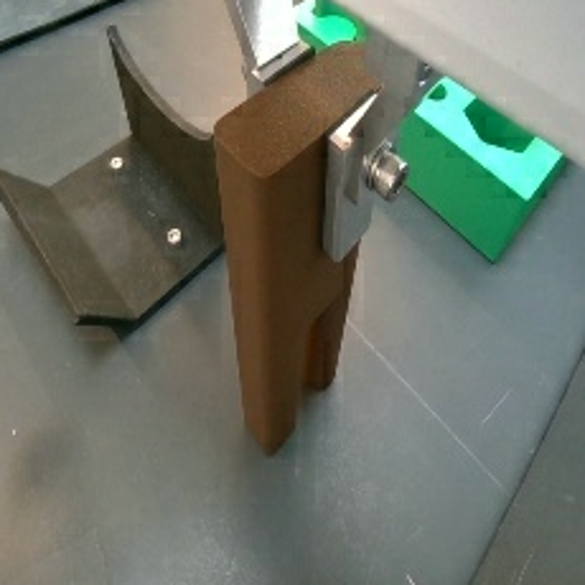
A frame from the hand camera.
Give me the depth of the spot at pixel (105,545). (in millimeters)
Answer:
roughly 197 millimeters
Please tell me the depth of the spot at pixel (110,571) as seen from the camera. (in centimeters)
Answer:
roughly 19.2 centimeters
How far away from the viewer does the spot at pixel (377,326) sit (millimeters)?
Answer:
roughly 261 millimeters
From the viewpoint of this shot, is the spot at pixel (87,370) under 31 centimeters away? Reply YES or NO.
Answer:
YES
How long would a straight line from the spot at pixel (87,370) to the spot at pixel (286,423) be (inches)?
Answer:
roughly 4.8 inches
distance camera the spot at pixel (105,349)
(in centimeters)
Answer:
roughly 24.3 centimeters
